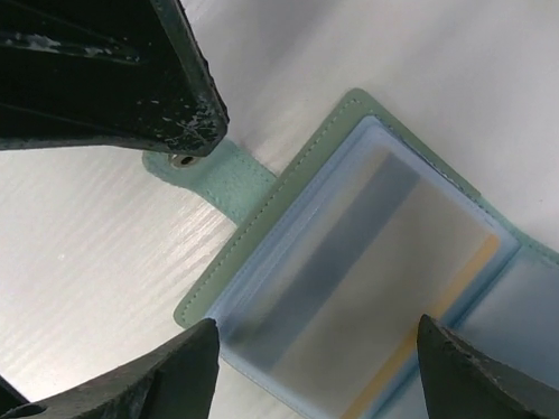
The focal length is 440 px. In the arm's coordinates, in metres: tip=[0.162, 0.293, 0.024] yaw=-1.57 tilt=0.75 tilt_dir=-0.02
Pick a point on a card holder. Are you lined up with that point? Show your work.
Card holder: pixel (398, 297)
Going straight down, the gripper lands at: (319, 324)
Error right in the picture ≈ 0.027 m
Error up in the picture ≈ 0.010 m
Picture right, in the arm's axes = (cos(yaw), sin(yaw)) = (cos(-1.57), sin(-1.57)) = (0.001, -1.000)
Picture up, in the arm's axes = (-sin(yaw), cos(yaw)) = (1.000, 0.001)
Move = error right · picture right + error up · picture up = 0.027 · (0.001, -1.000) + 0.010 · (1.000, 0.001) = (0.010, -0.027) m
Goal = tip + move = (0.162, 0.293) + (0.010, -0.027) = (0.172, 0.266) m
Length of the move = √(0.010² + (-0.027)²) = 0.029 m
Lined up (within 0.02 m)? 0.029 ≥ 0.02, so no
